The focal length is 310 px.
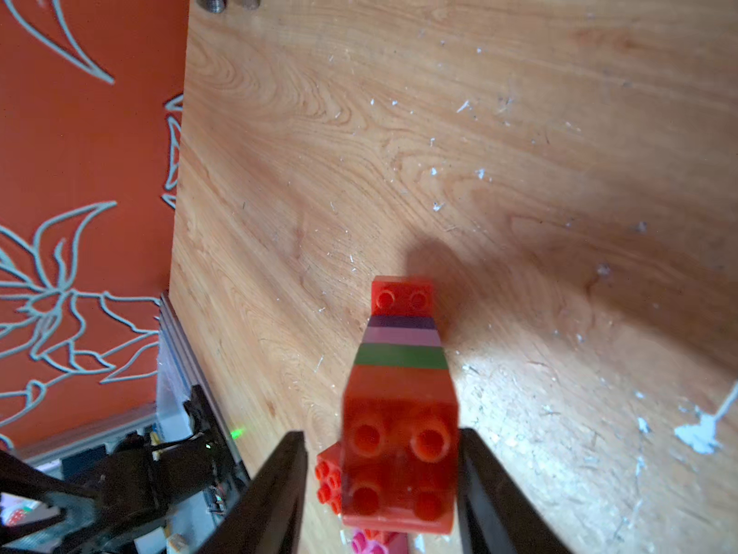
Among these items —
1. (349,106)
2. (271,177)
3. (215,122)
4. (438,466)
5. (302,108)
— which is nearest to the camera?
(438,466)

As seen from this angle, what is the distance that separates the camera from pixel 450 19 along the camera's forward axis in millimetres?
152

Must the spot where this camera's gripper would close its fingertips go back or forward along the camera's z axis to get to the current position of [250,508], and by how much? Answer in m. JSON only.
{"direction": "back", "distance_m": 0.028}

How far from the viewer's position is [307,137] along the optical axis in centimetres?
24.4

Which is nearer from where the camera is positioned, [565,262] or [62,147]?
[565,262]

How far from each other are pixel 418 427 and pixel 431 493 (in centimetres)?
1.7

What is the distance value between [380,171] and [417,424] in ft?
0.485

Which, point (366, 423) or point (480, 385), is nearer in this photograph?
point (366, 423)

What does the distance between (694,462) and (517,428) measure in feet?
0.200

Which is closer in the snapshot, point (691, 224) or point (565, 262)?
point (691, 224)

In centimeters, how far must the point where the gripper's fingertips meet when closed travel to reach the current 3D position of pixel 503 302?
8.8

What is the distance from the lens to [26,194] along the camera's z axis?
16.86 inches

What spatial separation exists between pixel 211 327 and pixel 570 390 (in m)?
0.435

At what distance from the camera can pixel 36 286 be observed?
0.490m

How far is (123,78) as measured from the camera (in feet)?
1.384

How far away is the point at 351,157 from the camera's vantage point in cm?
21.1

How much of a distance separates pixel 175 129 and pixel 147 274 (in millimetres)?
251

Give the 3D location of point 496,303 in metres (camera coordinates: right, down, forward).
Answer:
(0.063, 0.012, 0.150)

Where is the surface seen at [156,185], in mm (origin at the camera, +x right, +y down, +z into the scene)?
(-345, -139, 514)

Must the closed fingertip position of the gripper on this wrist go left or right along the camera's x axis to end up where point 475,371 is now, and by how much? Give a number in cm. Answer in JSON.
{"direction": "right", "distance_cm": 5.2}

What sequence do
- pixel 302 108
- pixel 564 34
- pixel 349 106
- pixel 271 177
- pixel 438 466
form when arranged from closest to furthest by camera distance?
pixel 438 466 < pixel 564 34 < pixel 349 106 < pixel 302 108 < pixel 271 177

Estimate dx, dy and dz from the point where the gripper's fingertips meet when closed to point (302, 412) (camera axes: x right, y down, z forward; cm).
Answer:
(-6.4, 6.6, 19.2)

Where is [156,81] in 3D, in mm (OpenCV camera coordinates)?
(-300, -258, 444)

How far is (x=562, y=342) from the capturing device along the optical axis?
132mm

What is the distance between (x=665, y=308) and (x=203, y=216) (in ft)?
1.519

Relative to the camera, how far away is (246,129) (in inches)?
12.32

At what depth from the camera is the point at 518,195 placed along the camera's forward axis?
138 mm
